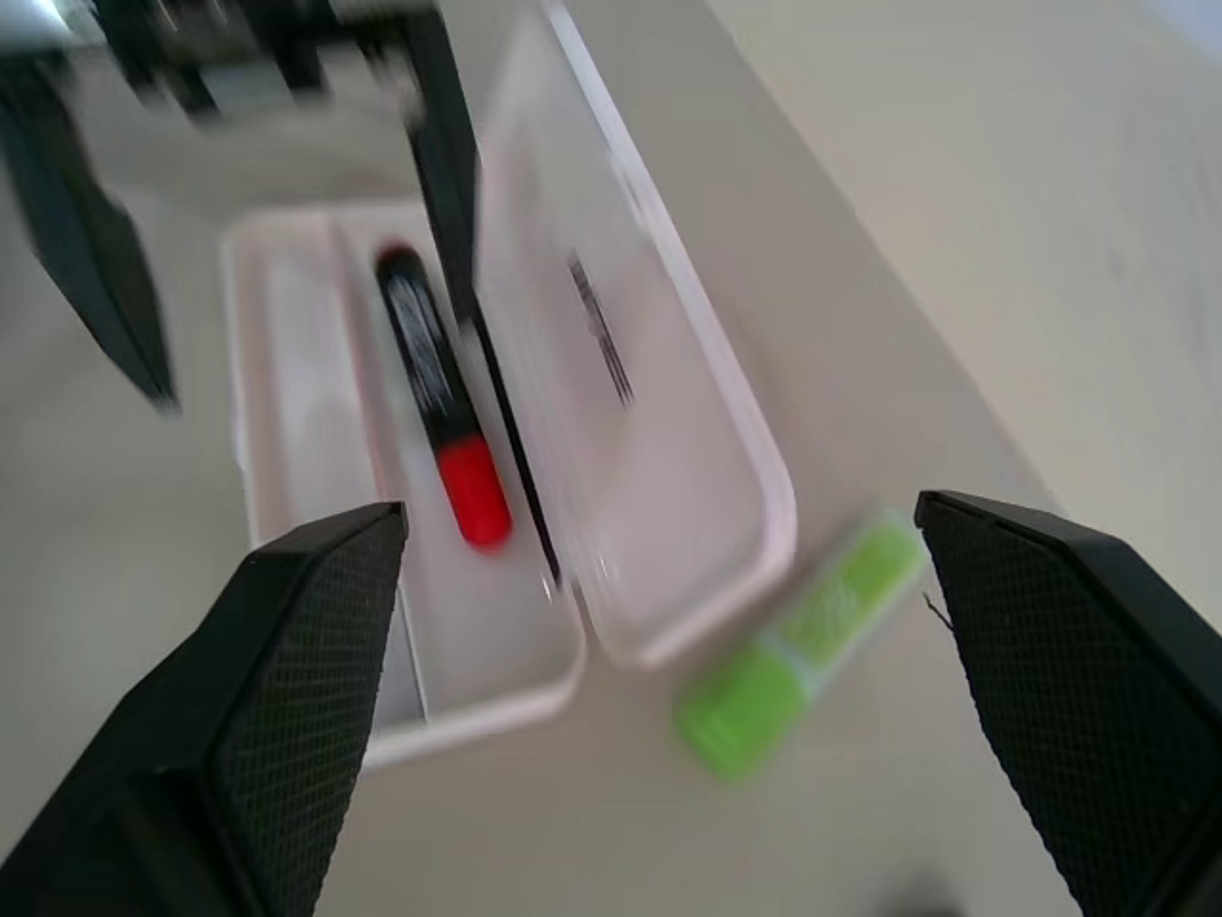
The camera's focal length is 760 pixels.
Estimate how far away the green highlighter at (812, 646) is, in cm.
22.5
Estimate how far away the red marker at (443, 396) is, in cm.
24.3
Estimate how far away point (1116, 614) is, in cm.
6.5
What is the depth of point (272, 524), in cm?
22.5
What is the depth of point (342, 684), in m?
0.08
